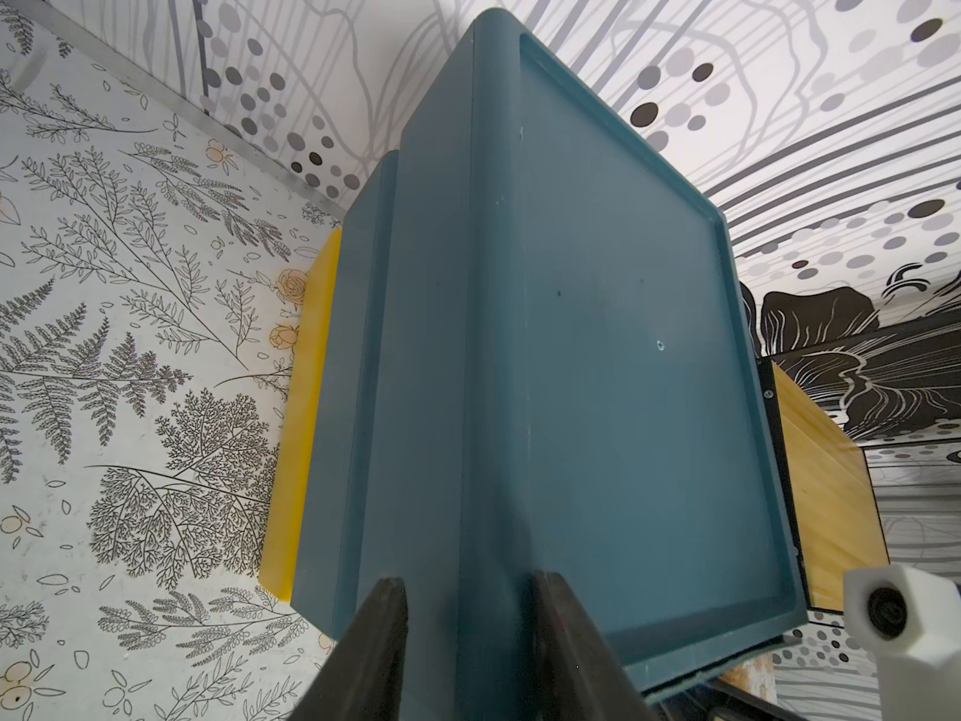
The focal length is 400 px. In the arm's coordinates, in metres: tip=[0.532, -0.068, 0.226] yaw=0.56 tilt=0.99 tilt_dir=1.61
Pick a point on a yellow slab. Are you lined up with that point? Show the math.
Yellow slab: at (272, 562)
Spot straight below the gripper: (461, 590)
Gap right in the picture ≈ 0.001 m
Gap up in the picture ≈ -0.006 m (measured in the arm's xy plane; from this camera angle, the point appears above the landing spot)
Picture right, in the arm's axes = (cos(yaw), sin(yaw)) = (cos(0.56), sin(0.56)) = (0.847, 0.531)
Picture up, in the arm's axes = (-sin(yaw), cos(yaw)) = (-0.531, 0.847)
Move = gap right × picture right + gap up × picture up = 0.001 × (0.847, 0.531) + (-0.006) × (-0.531, 0.847) = (0.004, -0.005) m
Target = tip + move = (0.532, -0.068) + (0.004, -0.005) = (0.536, -0.073) m
Length of the move = √(0.004² + (-0.005)²) = 0.006 m
Lined up (within 0.02 m)? 0.006 < 0.02, so yes
